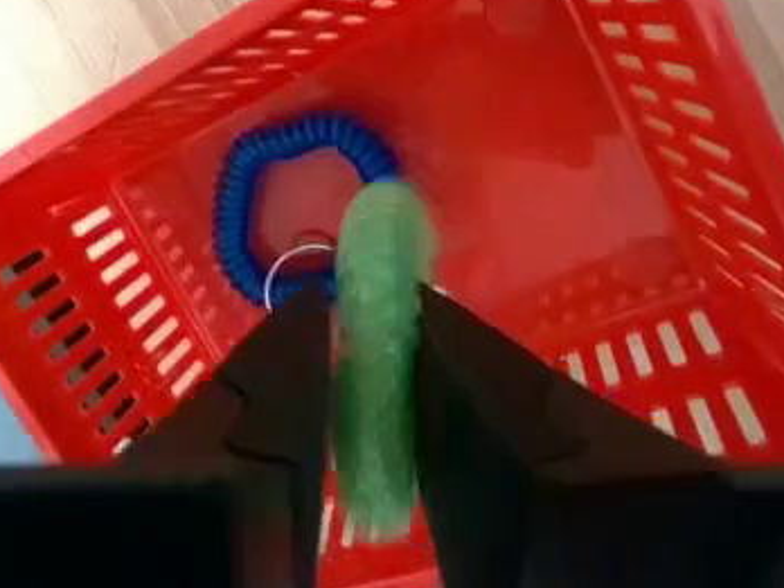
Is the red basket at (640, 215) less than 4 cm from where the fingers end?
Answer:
No.
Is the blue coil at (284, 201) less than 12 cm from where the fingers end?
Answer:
Yes.
